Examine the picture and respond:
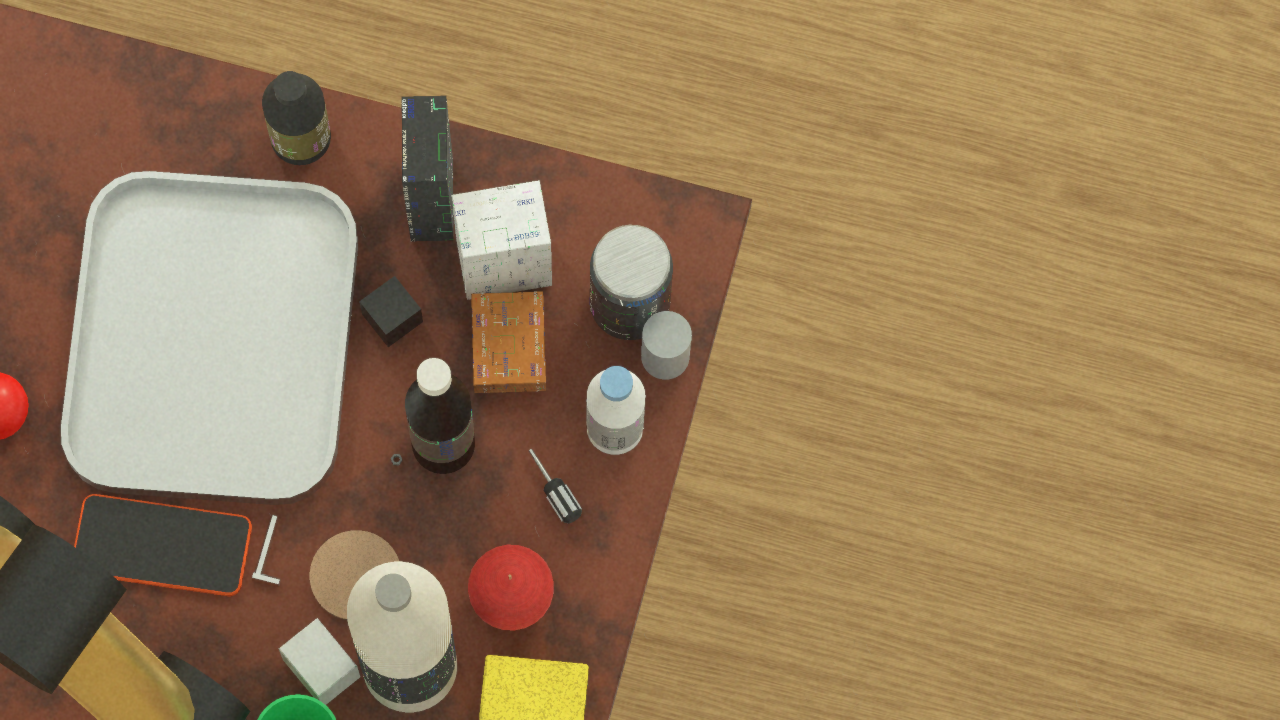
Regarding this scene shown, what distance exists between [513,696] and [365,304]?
40.2 cm

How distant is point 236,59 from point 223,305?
3.299ft

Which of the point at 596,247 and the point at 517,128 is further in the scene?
the point at 517,128

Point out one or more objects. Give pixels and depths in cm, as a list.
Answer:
- bottle [615, 410]: 323.1 cm

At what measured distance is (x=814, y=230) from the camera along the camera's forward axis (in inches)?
168.48

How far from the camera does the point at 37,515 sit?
332.2 centimetres

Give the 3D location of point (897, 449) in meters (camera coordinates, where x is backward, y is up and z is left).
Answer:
(-4.202, -0.106, -0.306)

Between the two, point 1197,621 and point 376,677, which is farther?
point 1197,621

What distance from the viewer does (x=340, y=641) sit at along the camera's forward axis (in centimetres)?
329.2

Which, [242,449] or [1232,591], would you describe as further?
[1232,591]

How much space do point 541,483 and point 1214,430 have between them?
1172 mm

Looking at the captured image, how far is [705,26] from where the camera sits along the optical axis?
435.3cm

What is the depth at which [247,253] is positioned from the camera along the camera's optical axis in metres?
3.396

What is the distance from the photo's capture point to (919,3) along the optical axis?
14.325ft

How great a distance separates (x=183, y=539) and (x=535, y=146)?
513 mm

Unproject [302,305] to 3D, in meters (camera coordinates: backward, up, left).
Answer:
(-3.382, 0.052, 0.323)

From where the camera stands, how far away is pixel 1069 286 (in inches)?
167.87

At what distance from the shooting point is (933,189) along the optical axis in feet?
14.097
